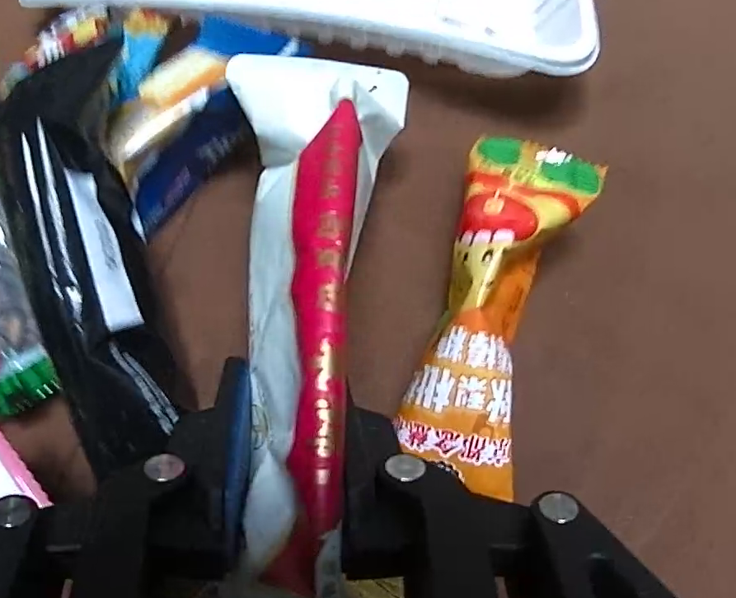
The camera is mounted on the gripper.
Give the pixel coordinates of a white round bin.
No white round bin in this image

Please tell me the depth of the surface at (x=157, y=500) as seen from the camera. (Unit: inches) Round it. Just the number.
3

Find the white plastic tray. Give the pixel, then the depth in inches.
(x=569, y=3), 7 inches

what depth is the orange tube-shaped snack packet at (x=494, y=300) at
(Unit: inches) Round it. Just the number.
5

